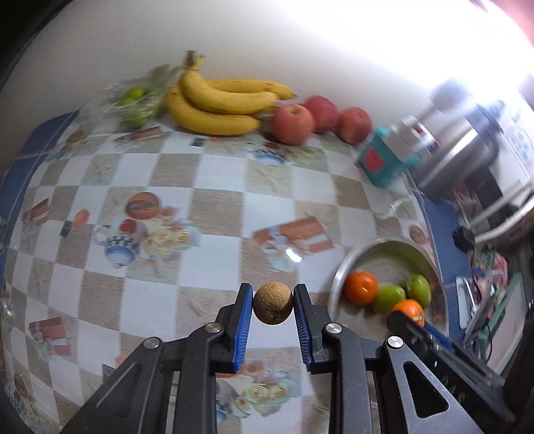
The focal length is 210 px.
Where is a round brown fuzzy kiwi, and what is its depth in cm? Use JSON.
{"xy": [272, 307], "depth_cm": 11.0}
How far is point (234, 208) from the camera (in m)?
0.242
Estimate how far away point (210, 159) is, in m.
0.265
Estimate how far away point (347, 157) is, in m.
0.341
